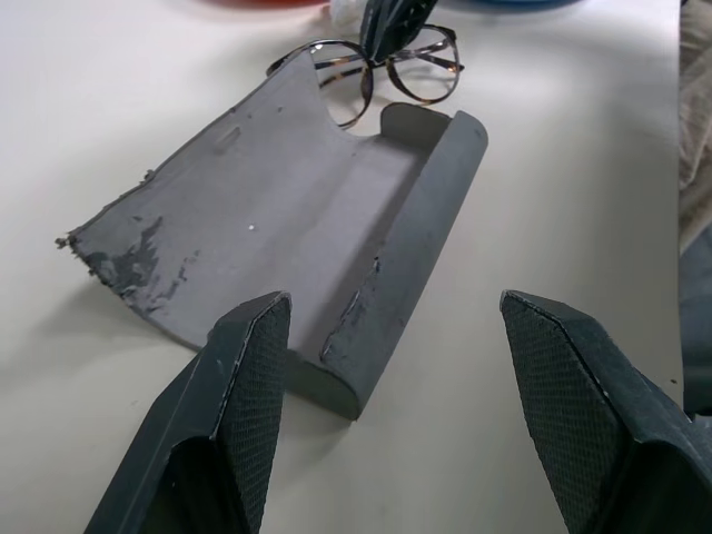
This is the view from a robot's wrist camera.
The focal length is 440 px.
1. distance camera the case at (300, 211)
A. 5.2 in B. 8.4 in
B
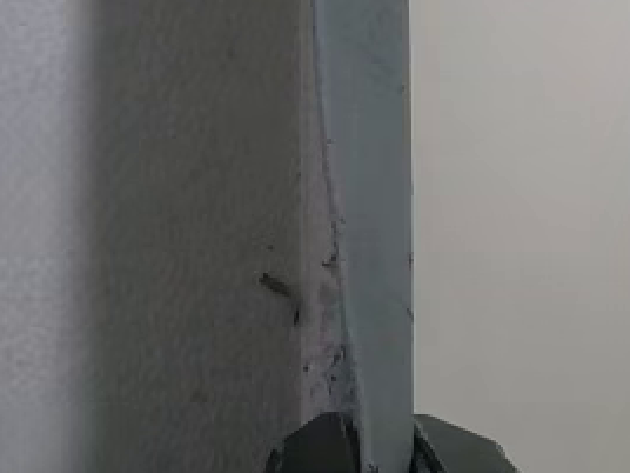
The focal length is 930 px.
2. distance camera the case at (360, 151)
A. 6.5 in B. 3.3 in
B
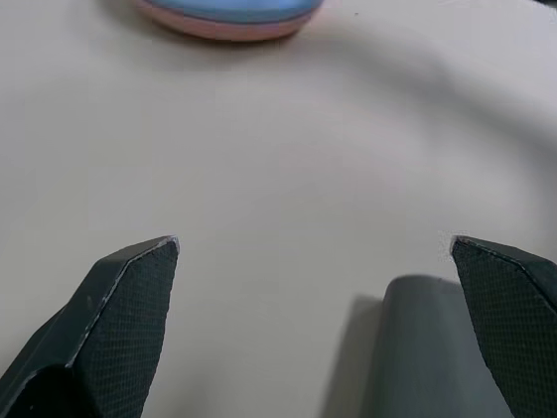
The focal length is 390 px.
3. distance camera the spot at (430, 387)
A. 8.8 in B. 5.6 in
B
